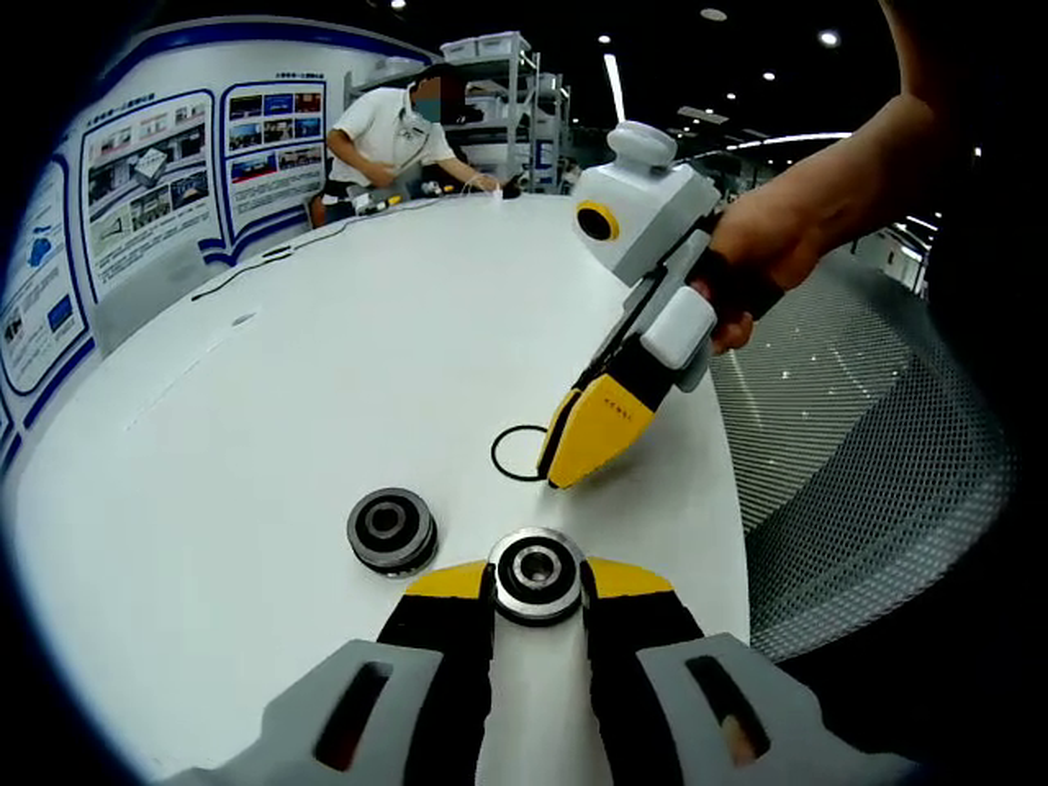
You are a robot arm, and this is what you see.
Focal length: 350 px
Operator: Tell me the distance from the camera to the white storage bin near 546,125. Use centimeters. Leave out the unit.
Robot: 253.0
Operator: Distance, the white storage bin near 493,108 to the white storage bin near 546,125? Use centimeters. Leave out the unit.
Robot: 104.5
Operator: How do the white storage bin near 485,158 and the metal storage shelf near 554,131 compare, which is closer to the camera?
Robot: white storage bin
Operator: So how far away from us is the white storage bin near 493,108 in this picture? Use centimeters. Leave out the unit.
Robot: 176.6
